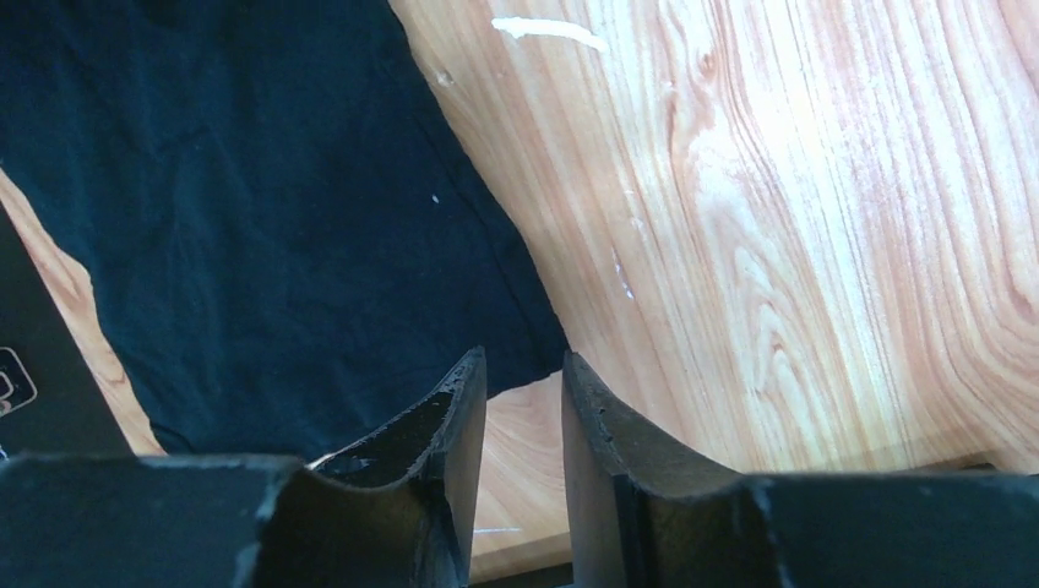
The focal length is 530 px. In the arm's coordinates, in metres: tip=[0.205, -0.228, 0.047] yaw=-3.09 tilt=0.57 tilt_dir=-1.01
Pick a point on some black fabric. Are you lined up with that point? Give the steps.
Black fabric: pixel (235, 162)
Spot straight below the gripper: (554, 313)
Gap right in the image ≈ -0.111 m
Gap up in the image ≈ 0.046 m
Image right, in the arm's axes = (cos(yaw), sin(yaw)) = (cos(-3.09), sin(-3.09)) = (-0.999, -0.052)
Image up, in the arm's axes = (-sin(yaw), cos(yaw)) = (0.052, -0.999)
Move = gap right · image right + gap up · image up = -0.111 · (-0.999, -0.052) + 0.046 · (0.052, -0.999) = (0.113, -0.040) m
New position = tip + move = (0.205, -0.228) + (0.113, -0.040) = (0.318, -0.268) m
Distance to move = √(0.113² + (-0.040)²) = 0.120 m
Lined up (within 0.02 m)? 0.120 ≥ 0.02, so no
